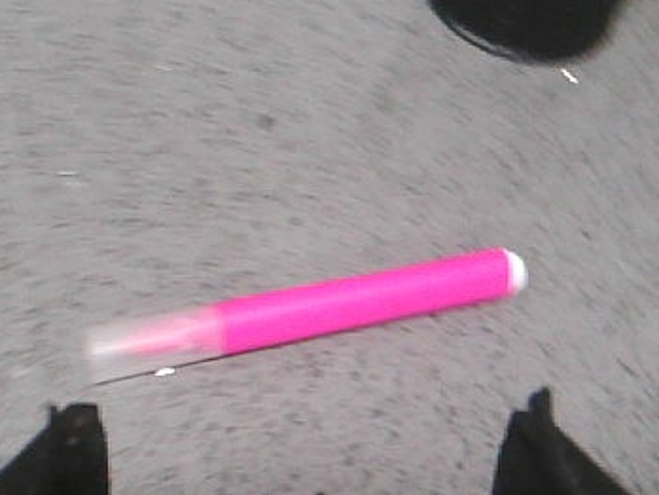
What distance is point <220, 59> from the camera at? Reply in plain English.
Point <220, 59> has a depth from the camera of 32.7 centimetres.
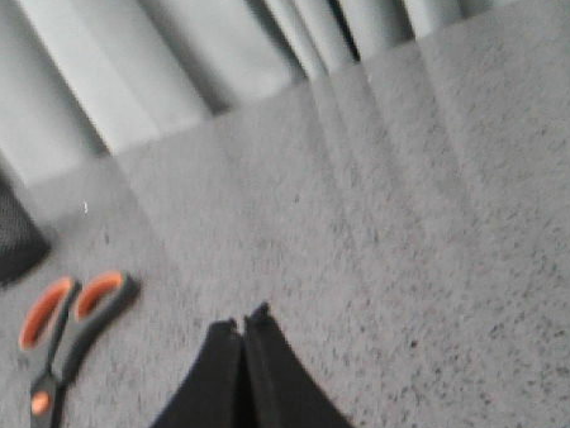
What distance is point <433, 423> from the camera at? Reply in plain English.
Point <433, 423> has a depth from the camera of 23.3 centimetres.
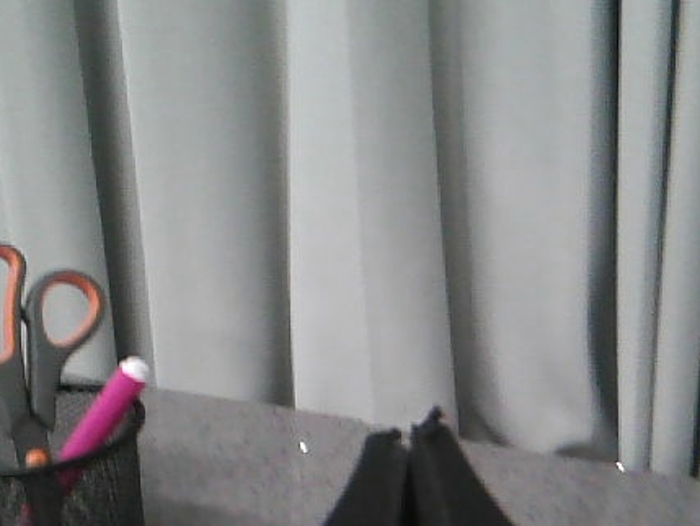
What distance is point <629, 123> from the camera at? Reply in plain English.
Point <629, 123> has a depth from the camera of 48.6 centimetres.
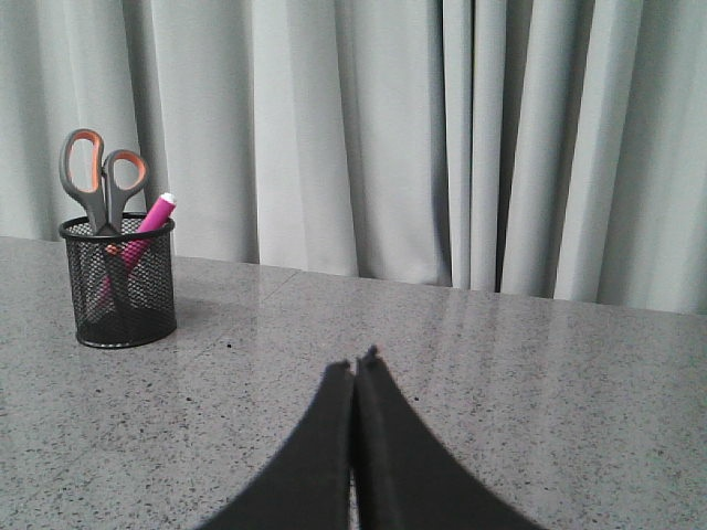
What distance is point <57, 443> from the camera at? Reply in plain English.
Point <57, 443> has a depth from the camera of 32.7 centimetres.
